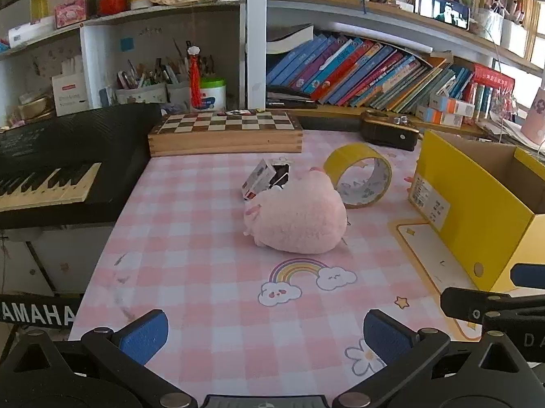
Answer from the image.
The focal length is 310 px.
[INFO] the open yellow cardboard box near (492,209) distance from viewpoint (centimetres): 26.6
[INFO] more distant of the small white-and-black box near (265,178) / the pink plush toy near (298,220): small white-and-black box
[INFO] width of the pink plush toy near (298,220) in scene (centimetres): 10.3
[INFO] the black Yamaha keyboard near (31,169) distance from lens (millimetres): 477
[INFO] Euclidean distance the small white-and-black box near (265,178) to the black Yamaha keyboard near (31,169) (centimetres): 48.8
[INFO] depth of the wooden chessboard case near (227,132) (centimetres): 52.6
